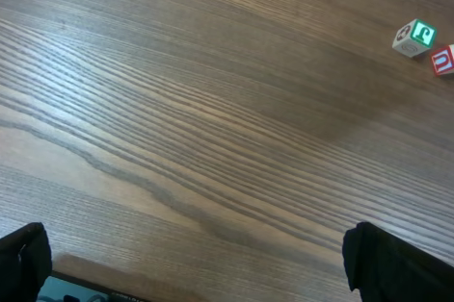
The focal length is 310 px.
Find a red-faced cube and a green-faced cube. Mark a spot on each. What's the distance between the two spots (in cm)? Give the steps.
Red-faced cube: pixel (453, 58), depth ≈ 37.5 cm
Green-faced cube: pixel (414, 38), depth ≈ 37.5 cm
Gap across the image ≈ 5.2 cm
Depth gap = 37.5 - 37.5 = 0.0 cm
Straight-line distance = sqrt(gap across the image^2 + depth gap^2) = sqrt(5.2^2 + 0.0^2) = 5.2 cm
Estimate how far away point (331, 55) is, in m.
0.391
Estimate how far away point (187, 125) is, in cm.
35.7
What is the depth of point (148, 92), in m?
0.358
